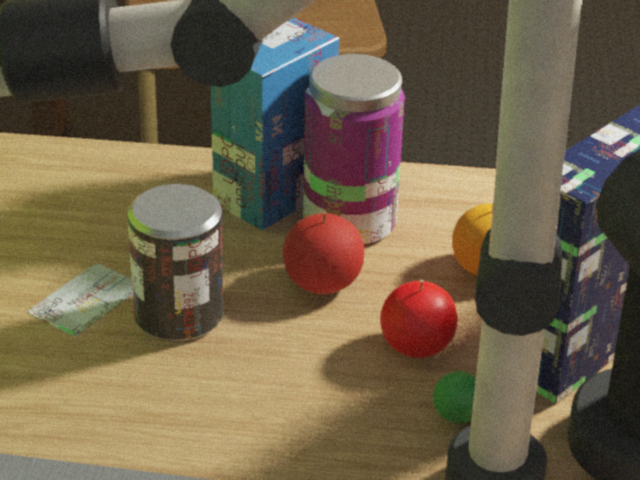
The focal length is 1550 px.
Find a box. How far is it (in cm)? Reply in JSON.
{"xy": [266, 126], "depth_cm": 133.3}
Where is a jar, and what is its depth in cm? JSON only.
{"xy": [354, 142], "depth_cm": 130.7}
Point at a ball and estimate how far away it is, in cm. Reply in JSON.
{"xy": [455, 396], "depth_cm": 116.7}
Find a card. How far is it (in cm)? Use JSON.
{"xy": [84, 299], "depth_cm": 130.5}
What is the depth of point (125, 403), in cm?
120.2
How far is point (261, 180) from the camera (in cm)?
136.2
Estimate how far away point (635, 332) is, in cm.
108.6
